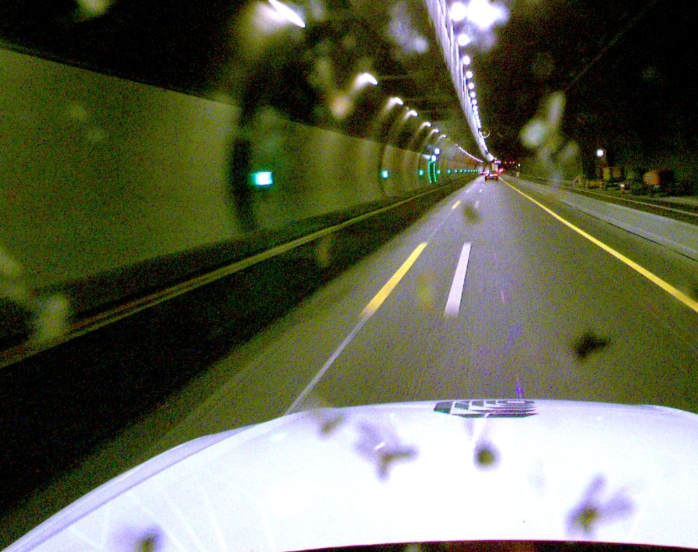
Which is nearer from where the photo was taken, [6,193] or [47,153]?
[6,193]

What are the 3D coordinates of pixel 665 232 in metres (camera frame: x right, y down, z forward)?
(6.06, -0.72, 10.88)

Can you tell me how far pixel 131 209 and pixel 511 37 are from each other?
23.1m

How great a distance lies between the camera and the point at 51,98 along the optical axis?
9129mm

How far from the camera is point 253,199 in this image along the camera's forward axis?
1657 cm

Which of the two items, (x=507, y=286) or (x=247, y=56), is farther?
(x=247, y=56)

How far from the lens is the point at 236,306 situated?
25.2 ft

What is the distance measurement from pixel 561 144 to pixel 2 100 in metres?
74.3

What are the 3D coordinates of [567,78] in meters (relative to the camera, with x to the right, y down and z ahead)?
(14.70, -12.87, 38.18)

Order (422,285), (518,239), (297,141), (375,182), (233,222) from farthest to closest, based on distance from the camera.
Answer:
(375,182) > (297,141) > (233,222) > (518,239) > (422,285)

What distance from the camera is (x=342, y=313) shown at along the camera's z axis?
6.93 meters

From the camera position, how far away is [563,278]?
27.0 feet

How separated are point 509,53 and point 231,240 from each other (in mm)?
24695

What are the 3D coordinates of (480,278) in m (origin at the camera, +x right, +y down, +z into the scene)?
(1.88, 0.06, 8.58)

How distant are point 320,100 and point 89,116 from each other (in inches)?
424

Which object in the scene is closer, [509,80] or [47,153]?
[47,153]

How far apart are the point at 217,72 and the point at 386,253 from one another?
5.22 meters

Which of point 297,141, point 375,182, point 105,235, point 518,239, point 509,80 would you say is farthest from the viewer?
point 509,80

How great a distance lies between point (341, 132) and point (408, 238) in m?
11.9

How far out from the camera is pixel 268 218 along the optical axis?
56.6 ft

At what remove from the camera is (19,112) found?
8730mm

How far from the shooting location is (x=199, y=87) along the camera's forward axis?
41.7 feet

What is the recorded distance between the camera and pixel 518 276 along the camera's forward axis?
28.1ft
